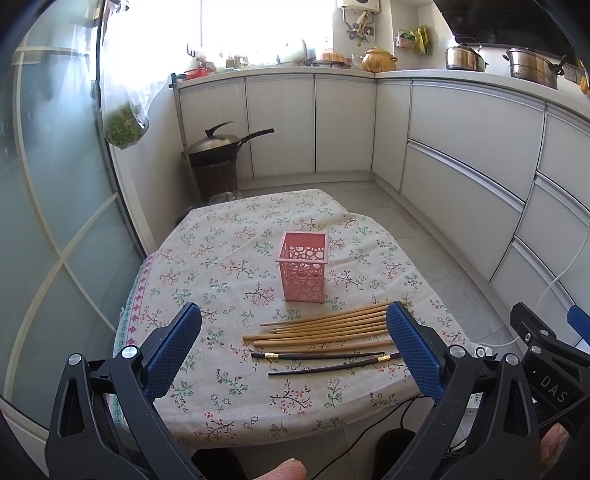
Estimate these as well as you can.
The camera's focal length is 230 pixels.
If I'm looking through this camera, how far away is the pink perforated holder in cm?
33.9
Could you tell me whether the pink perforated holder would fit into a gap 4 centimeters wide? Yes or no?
no
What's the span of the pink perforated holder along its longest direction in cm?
12.1
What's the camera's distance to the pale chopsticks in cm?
34.2
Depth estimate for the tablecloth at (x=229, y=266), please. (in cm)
47.3
